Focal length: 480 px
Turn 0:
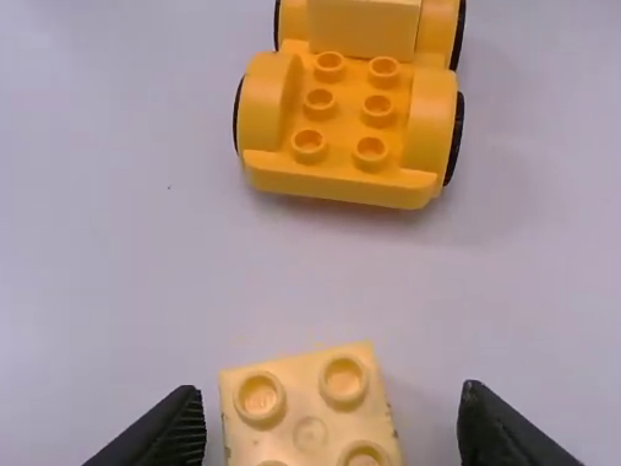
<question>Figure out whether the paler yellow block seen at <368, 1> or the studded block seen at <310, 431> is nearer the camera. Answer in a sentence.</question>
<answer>Of the studded block seen at <310, 431> and the paler yellow block seen at <368, 1>, the lower depth value goes to the studded block.</answer>
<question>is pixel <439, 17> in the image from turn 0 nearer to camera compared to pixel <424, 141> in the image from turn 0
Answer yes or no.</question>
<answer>no</answer>
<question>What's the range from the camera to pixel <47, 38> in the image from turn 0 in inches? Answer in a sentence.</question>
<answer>In camera coordinates, pixel <47, 38> in the image from turn 0 has a depth of 7.5 inches.</answer>
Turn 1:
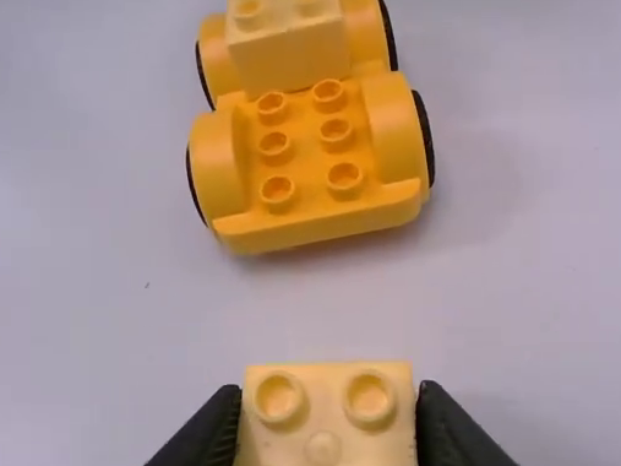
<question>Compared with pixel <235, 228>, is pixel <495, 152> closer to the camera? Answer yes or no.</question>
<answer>no</answer>
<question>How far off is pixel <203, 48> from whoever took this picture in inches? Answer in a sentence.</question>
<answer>Relative to the camera, pixel <203, 48> sits at a depth of 5.7 inches.</answer>
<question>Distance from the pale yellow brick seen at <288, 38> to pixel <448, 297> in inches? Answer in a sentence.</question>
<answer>The 3D distance between pixel <448, 297> and the pale yellow brick seen at <288, 38> comes to 3.1 inches.</answer>
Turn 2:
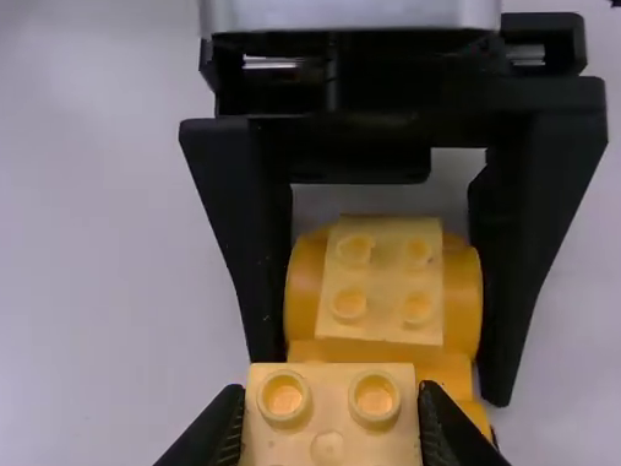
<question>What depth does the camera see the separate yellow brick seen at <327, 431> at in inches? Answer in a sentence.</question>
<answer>Along the camera's viewing axis, the separate yellow brick seen at <327, 431> is 3.3 inches out.</answer>
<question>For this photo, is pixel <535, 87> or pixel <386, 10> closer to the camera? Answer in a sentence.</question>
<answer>Comparing pixel <535, 87> with pixel <386, 10>, the nearer to the camera is pixel <386, 10>.</answer>
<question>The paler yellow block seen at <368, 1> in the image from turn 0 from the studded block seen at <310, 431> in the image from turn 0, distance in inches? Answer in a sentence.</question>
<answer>The estimated distance from the studded block seen at <310, 431> in the image from turn 0 to the paler yellow block seen at <368, 1> in the image from turn 0 is 4.3 inches.</answer>
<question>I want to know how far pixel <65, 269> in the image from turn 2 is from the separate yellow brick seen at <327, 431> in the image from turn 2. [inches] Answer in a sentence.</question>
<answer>Pixel <65, 269> in the image from turn 2 and the separate yellow brick seen at <327, 431> in the image from turn 2 are 5.6 inches apart.</answer>
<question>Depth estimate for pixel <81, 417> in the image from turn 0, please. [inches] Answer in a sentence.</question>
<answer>By my estimate, pixel <81, 417> in the image from turn 0 is 4.4 inches from the camera.</answer>
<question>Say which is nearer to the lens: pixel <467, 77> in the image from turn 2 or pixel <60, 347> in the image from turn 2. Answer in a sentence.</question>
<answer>Depth-wise, of pixel <467, 77> in the image from turn 2 and pixel <60, 347> in the image from turn 2, the nearer is pixel <467, 77> in the image from turn 2.</answer>
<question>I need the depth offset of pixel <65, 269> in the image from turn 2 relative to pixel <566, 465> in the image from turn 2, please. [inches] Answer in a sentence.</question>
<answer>Compared with pixel <566, 465> in the image from turn 2, pixel <65, 269> in the image from turn 2 is farther from the lens by 2.2 inches.</answer>
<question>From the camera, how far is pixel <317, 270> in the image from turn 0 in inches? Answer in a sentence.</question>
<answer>Looking through the camera, pixel <317, 270> in the image from turn 0 is about 5.1 inches away.</answer>
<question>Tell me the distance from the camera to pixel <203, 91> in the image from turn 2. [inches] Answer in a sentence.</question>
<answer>From the lens, pixel <203, 91> in the image from turn 2 is about 9.5 inches away.</answer>
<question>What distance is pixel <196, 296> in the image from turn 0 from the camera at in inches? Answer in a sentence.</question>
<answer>Pixel <196, 296> in the image from turn 0 is at a depth of 5.0 inches.</answer>
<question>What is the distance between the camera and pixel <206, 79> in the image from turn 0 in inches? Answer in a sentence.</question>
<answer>Along the camera's viewing axis, pixel <206, 79> in the image from turn 0 is 6.9 inches out.</answer>
